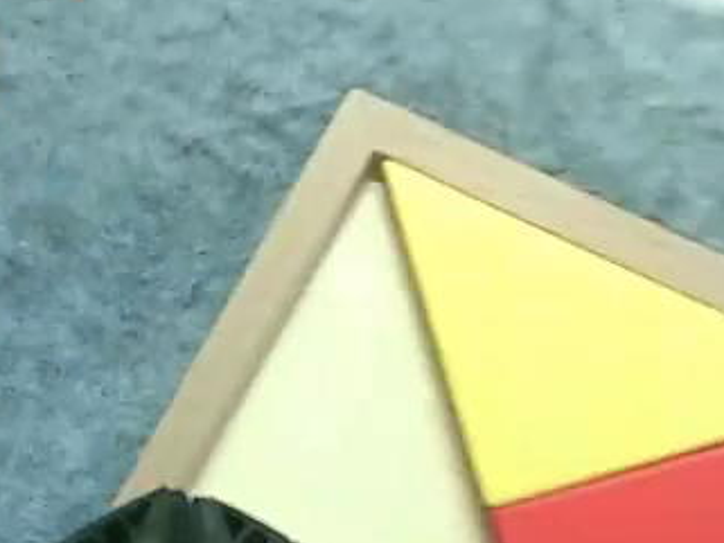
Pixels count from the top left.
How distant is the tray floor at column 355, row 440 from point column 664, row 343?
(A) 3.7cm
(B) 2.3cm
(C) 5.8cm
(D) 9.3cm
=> (C) 5.8cm
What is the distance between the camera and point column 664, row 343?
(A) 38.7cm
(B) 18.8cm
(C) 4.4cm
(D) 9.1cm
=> (B) 18.8cm
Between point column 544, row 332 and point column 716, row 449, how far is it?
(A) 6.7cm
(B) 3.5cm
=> (B) 3.5cm
